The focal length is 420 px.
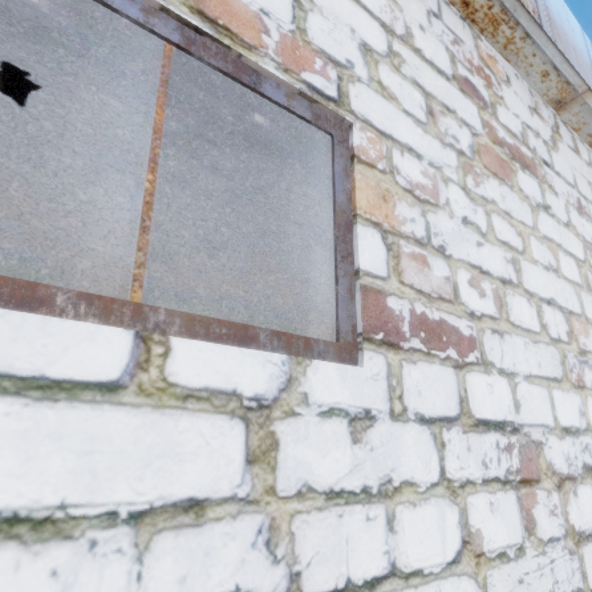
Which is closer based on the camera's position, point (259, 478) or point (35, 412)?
point (35, 412)

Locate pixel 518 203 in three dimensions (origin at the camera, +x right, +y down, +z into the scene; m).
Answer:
(1.42, -0.58, 2.67)

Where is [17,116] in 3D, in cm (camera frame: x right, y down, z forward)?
(-298, -192, 490)

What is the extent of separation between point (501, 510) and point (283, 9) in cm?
222

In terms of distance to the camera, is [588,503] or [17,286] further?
[588,503]

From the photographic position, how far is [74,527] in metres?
0.85

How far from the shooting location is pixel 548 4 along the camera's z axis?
3.37 metres

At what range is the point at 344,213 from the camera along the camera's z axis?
167 centimetres

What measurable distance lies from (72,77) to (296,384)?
4452 mm

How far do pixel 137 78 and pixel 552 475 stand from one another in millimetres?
4683

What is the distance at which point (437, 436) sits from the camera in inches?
61.7

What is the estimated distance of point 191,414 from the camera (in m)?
1.06

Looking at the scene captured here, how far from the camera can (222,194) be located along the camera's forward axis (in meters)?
5.85

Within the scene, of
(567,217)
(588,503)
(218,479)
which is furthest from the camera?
(567,217)

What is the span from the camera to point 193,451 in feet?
3.38

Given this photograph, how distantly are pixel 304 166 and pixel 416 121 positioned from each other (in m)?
2.58

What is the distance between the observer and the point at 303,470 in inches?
46.8

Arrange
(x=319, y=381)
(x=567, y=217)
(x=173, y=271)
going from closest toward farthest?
(x=319, y=381), (x=567, y=217), (x=173, y=271)

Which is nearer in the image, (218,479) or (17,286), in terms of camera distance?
(17,286)

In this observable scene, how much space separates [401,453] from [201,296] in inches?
221

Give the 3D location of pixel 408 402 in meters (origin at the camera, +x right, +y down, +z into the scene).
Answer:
(0.42, 0.40, 1.53)

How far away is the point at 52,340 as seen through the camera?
94cm

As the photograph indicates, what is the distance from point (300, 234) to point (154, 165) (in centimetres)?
243
